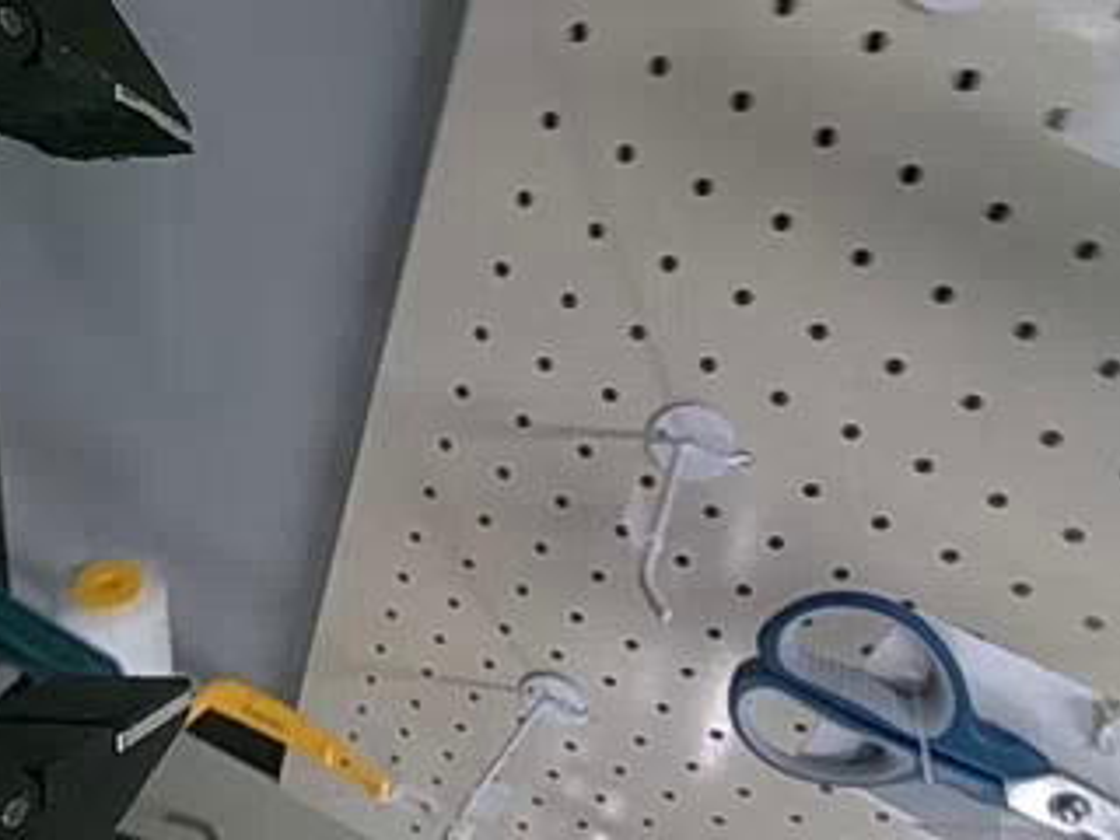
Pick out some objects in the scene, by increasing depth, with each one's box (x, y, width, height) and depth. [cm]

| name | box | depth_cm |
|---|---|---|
| white pegboard hook | [640, 402, 112, 221] | 30.0 |
| white thread spool | [56, 560, 119, 116] | 30.4 |
| white pegboard hook | [444, 672, 148, 168] | 38.8 |

